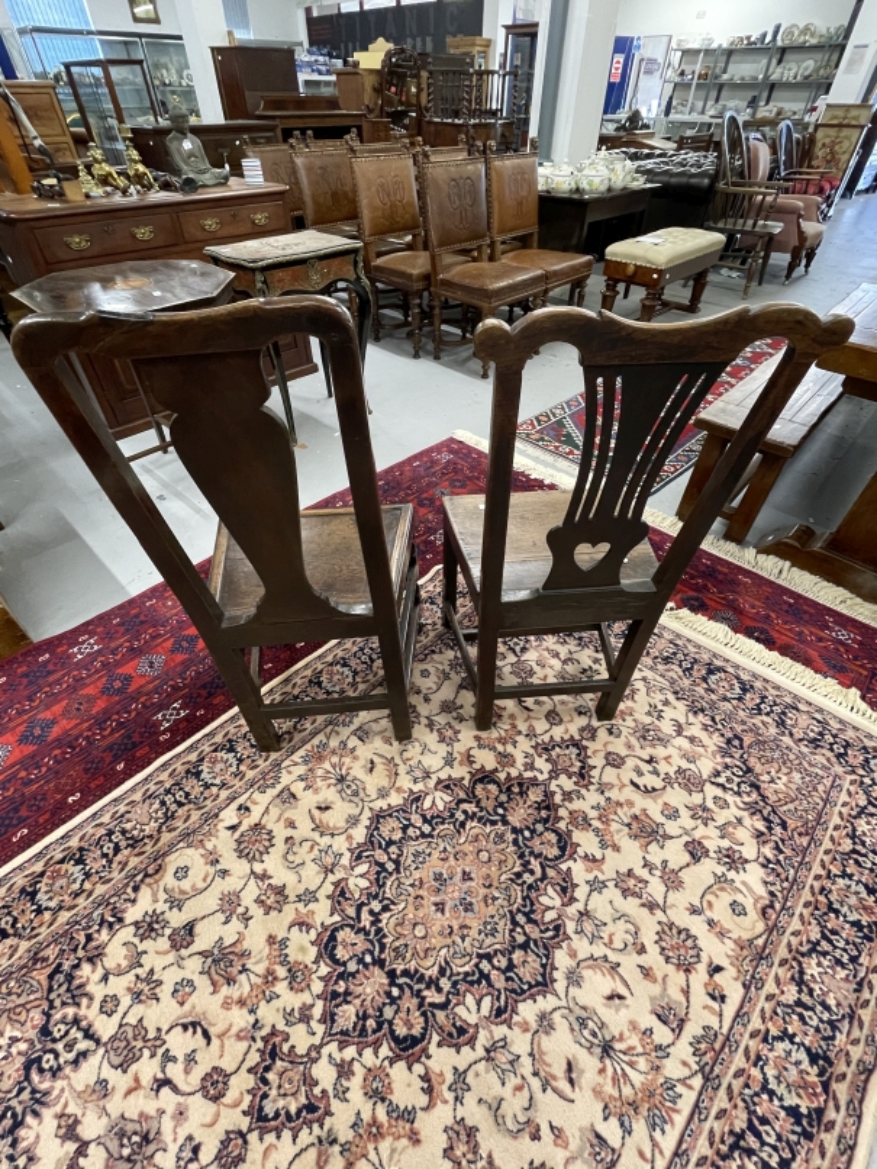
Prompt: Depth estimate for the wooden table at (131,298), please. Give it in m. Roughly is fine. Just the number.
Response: 1.9

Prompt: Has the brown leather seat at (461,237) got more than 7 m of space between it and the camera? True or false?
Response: false

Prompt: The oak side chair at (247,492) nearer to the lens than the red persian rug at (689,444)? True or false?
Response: true

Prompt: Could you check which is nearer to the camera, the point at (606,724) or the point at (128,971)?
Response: point at (128,971)

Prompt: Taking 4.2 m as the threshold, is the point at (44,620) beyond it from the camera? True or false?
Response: false

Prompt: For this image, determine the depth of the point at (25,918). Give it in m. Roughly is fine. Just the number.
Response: 1.4

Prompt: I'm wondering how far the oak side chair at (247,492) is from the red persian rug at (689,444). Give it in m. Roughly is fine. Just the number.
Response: 2.1

